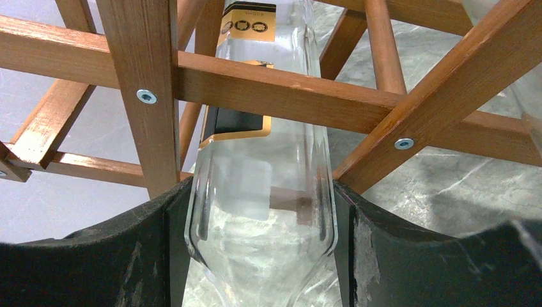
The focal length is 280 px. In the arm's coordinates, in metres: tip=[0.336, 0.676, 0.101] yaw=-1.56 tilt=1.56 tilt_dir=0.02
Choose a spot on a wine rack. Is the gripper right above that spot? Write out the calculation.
Wine rack: pixel (268, 79)
Going straight down, the gripper lands at: (265, 187)
Error right in the picture ≈ 0.035 m
Error up in the picture ≈ 0.012 m
Picture right, in the arm's axes = (cos(yaw), sin(yaw)) = (cos(-1.56), sin(-1.56)) = (0.011, -1.000)
Picture up, in the arm's axes = (-sin(yaw), cos(yaw)) = (1.000, 0.011)
Move = error right × picture right + error up × picture up = 0.035 × (0.011, -1.000) + 0.012 × (1.000, 0.011) = (0.012, -0.035) m
Goal = tip + move = (0.336, 0.676) + (0.012, -0.035) = (0.348, 0.641) m
Distance to move = √(0.012² + (-0.035)²) = 0.037 m
Lined up (within 0.02 m)? 0.037 ≥ 0.02, so no
